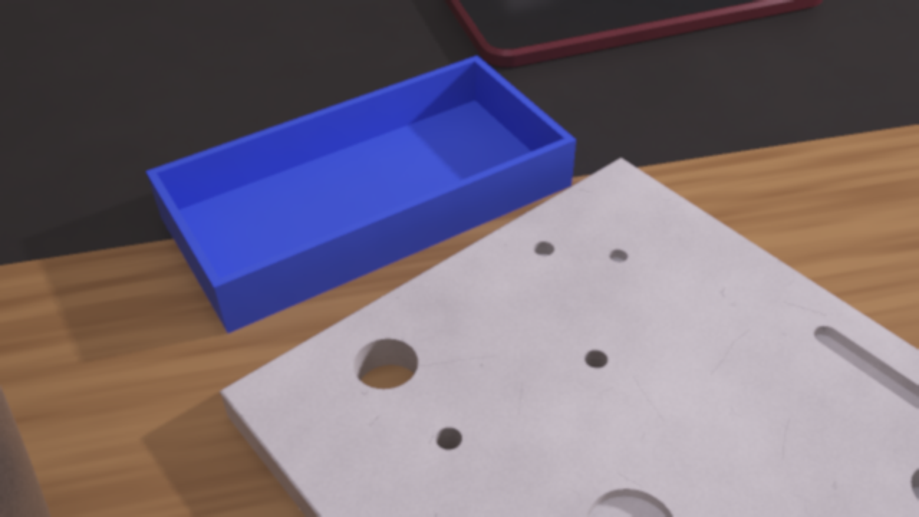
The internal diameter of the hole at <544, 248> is 0.6 centimetres.
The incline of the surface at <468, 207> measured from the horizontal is 90°.
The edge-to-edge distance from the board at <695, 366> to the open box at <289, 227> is 0.9 centimetres.
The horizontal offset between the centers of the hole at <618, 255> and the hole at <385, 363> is 7.6 centimetres.
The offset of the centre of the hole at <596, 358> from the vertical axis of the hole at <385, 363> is 5.5 centimetres.
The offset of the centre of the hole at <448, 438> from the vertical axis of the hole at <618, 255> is 7.9 centimetres.
